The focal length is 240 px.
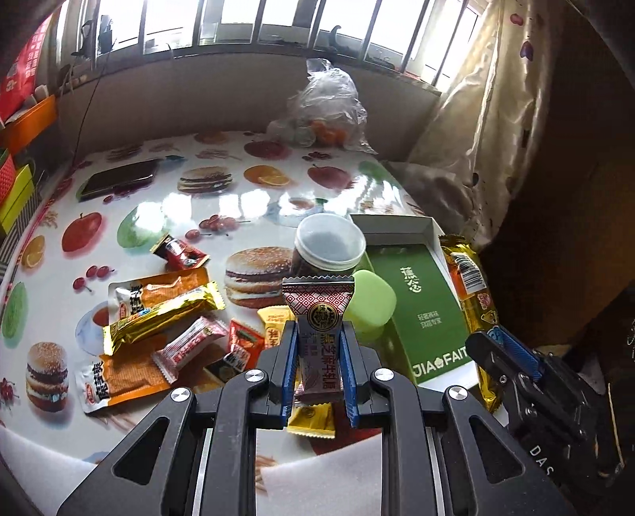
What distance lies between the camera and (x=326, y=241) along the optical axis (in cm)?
23.1

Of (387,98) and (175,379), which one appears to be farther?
(387,98)

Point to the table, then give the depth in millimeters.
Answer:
[167,206], 298 millimeters

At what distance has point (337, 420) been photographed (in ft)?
0.605

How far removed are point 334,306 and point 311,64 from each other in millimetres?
493

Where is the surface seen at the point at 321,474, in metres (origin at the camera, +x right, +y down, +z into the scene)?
(0.005, 0.170, 0.146)

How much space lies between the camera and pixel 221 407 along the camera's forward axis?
2.42 inches

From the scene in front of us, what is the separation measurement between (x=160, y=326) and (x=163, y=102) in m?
0.526

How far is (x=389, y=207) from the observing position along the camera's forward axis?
39.7 centimetres

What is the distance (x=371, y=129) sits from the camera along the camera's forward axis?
0.626 meters

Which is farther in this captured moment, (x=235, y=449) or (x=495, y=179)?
(x=495, y=179)

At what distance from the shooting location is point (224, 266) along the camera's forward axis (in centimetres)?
26.0

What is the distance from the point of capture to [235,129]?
0.512 meters

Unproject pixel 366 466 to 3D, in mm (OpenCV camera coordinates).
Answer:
(44, 172, 154)

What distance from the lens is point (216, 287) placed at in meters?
0.231

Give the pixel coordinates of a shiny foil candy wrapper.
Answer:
(318, 318)

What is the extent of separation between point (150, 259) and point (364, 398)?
277 mm

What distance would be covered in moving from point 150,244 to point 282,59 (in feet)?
1.646

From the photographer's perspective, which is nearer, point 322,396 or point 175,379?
point 322,396
